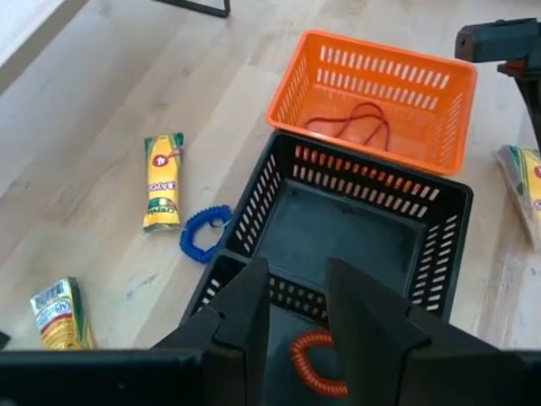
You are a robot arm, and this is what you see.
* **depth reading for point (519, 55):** 22 cm
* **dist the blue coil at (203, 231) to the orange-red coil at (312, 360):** 14 cm
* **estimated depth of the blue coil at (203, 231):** 31 cm
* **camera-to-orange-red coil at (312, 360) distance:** 27 cm
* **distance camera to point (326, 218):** 32 cm
